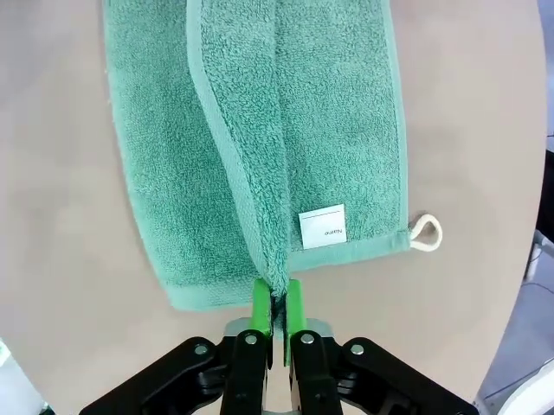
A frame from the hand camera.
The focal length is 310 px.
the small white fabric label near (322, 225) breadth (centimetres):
3
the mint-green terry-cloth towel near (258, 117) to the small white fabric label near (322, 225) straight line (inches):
4
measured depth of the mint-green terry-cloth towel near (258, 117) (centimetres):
15
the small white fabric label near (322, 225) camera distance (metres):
0.21
